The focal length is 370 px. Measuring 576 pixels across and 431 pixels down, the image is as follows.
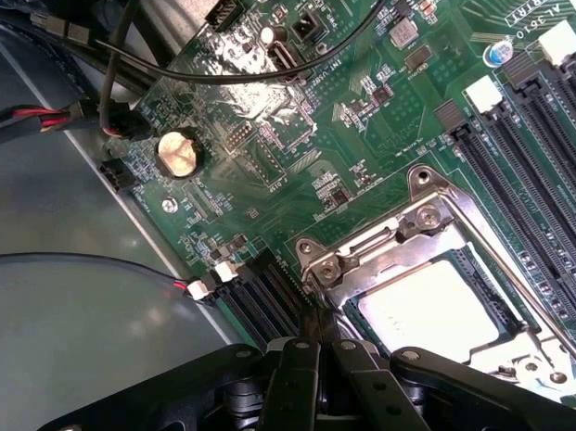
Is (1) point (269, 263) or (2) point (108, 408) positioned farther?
(1) point (269, 263)

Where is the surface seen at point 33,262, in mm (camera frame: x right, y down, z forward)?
(-96, 18, 136)

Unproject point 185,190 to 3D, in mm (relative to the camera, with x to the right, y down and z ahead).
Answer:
(-49, -12, 173)

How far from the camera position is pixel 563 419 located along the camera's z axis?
71mm

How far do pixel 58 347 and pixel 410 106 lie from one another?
0.493ft

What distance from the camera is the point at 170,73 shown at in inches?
4.76

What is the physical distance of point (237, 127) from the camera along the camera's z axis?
6.02 inches

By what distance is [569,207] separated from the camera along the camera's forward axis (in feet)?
0.392

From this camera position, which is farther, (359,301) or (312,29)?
(359,301)

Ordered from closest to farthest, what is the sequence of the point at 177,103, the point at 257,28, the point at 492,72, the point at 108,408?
the point at 108,408 → the point at 492,72 → the point at 257,28 → the point at 177,103

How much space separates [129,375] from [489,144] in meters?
0.158

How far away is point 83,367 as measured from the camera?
0.131 m

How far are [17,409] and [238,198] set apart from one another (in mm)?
106

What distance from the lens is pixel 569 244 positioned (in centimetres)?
11.8

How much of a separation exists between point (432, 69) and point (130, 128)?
121mm

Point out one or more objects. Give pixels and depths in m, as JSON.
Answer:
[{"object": "motherboard", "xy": [299, 114], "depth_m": 0.142}]

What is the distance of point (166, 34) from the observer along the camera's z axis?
169 mm

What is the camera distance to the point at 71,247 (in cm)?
15.0
